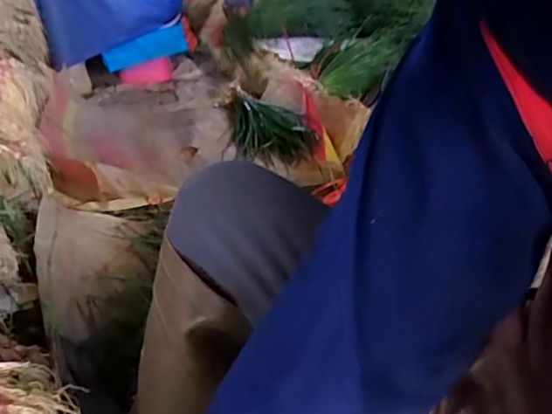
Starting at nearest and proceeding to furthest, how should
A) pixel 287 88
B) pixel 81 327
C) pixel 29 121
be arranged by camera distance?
pixel 81 327, pixel 29 121, pixel 287 88

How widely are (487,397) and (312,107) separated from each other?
1.557 meters

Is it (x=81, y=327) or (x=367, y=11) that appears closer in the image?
(x=81, y=327)

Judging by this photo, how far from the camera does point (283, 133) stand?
176.1cm

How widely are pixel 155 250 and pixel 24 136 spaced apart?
32.9cm

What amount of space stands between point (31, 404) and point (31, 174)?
0.608 meters

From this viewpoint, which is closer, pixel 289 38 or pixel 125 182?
pixel 125 182

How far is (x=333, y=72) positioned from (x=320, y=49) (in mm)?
383

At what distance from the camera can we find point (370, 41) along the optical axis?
226.6cm

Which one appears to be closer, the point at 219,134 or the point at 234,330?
the point at 234,330

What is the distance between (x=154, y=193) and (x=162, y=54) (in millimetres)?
1131

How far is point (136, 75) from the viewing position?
217.5 cm

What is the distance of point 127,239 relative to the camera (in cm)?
110.6

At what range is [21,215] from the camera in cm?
104.7

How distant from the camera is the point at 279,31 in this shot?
2.410 metres

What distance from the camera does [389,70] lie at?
213.6 centimetres

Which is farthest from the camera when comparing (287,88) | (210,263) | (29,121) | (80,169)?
(287,88)

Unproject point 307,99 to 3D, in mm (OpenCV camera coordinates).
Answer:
(114, -385, 1938)

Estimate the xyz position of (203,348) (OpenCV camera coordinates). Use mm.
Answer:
(-62, 119, 459)

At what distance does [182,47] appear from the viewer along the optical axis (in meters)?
2.387

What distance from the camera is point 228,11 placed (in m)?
2.015

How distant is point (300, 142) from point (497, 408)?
4.440 ft

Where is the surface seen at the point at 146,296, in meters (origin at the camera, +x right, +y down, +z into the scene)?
(-0.218, 0.151, 0.913)
